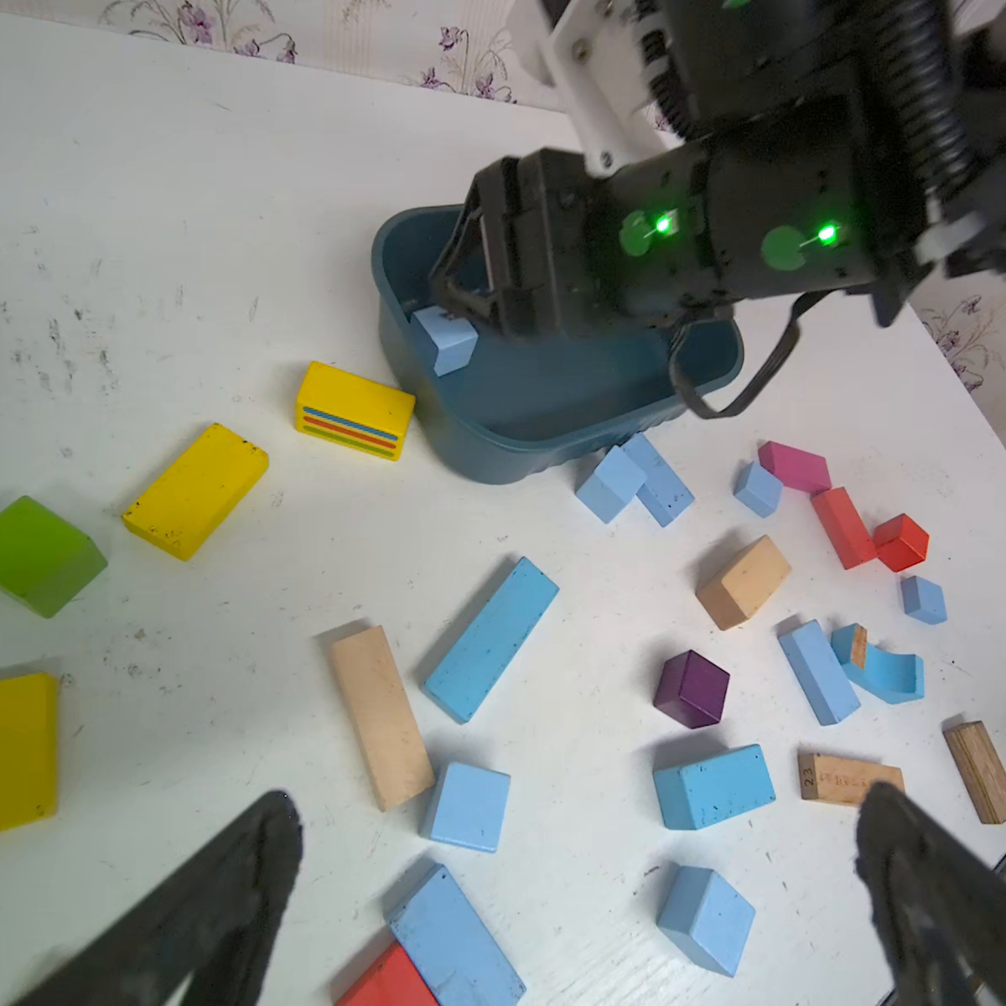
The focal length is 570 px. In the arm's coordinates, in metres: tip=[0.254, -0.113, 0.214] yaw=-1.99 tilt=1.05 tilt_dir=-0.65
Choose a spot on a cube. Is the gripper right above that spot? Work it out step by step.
Cube: pixel (30, 553)
Going straight down, the gripper lands at: (412, 840)
Error right in the image: about -0.166 m
Error up in the image: about 0.089 m
Image right, in the arm's axes = (cos(yaw), sin(yaw)) = (cos(-1.99), sin(-1.99)) = (-0.407, -0.913)
Image up, in the arm's axes = (-sin(yaw), cos(yaw)) = (0.913, -0.407)
Move = error right * image right + error up * image up = -0.166 * (-0.407, -0.913) + 0.089 * (0.913, -0.407) = (0.149, 0.115) m
Target = tip + move = (0.254, -0.113) + (0.149, 0.115) = (0.403, 0.002) m
Distance to move = sqrt(0.149^2 + 0.115^2) = 0.188 m
Lined up (within 0.02 m)? 0.188 >= 0.02, so no
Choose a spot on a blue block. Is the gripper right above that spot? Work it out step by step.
Blue block: pixel (466, 676)
Going straight down, the gripper lands at: (412, 840)
Error right in the image: about 0.015 m
Error up in the image: about 0.068 m
Image right, in the arm's axes = (cos(yaw), sin(yaw)) = (cos(-1.99), sin(-1.99)) = (-0.407, -0.913)
Image up, in the arm's axes = (-sin(yaw), cos(yaw)) = (0.913, -0.407)
Move = error right * image right + error up * image up = 0.015 * (-0.407, -0.913) + 0.068 * (0.913, -0.407) = (0.056, -0.041) m
Target = tip + move = (0.254, -0.113) + (0.056, -0.041) = (0.310, -0.154) m
Distance to move = sqrt(0.056^2 + (-0.041)^2) = 0.069 m
Lined up (within 0.02 m)? 0.069 >= 0.02, so no
